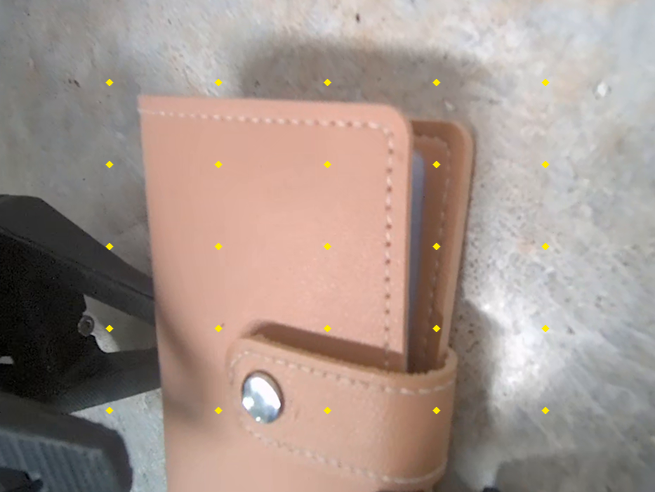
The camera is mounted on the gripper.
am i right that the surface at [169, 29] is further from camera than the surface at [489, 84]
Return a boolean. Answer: True
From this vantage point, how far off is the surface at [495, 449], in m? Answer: 0.088
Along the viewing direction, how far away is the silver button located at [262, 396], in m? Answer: 0.096
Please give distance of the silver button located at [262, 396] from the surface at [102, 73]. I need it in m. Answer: 0.137
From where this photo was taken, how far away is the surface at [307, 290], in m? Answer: 0.091
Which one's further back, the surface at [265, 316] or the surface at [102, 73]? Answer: surface at [102, 73]
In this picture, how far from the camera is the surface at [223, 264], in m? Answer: 0.103
